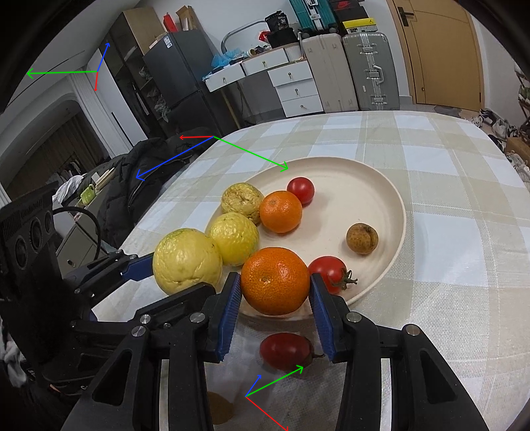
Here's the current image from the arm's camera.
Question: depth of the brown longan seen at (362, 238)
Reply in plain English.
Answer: The brown longan seen at (362, 238) is at a depth of 14.3 centimeters.

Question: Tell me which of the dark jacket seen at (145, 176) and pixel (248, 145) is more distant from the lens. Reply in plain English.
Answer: Between the dark jacket seen at (145, 176) and pixel (248, 145), the object deeper in the scene is the dark jacket seen at (145, 176).

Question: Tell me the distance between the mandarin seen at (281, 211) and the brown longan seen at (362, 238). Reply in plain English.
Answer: The Euclidean distance from the mandarin seen at (281, 211) to the brown longan seen at (362, 238) measures 7.4 centimeters.

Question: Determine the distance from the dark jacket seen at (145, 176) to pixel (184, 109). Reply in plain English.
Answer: The distance of the dark jacket seen at (145, 176) from pixel (184, 109) is about 216.1 centimeters.

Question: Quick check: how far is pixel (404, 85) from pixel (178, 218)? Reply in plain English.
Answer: The distance of pixel (404, 85) from pixel (178, 218) is about 274.1 centimeters.

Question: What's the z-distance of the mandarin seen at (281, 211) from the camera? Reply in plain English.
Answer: The z-distance from the camera to the mandarin seen at (281, 211) is 18.1 centimeters.

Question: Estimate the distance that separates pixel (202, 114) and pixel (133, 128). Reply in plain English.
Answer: The actual distance between pixel (202, 114) and pixel (133, 128) is close to 153.4 centimeters.

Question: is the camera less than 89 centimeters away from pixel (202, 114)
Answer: no

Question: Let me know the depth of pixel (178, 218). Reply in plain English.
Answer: The range from the camera to pixel (178, 218) is 31.7 centimeters.

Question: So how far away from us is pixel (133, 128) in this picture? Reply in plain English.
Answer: By my estimate, pixel (133, 128) is 250.9 centimeters from the camera.

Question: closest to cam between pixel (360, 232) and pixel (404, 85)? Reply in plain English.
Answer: Of pixel (360, 232) and pixel (404, 85), nearest the camera position is pixel (360, 232).

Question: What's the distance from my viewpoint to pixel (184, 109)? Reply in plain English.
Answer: The distance from the camera to pixel (184, 109) comes out to 218.0 centimeters.

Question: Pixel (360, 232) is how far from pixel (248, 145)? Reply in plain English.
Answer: The distance of pixel (248, 145) from pixel (360, 232) is about 37.2 centimeters.

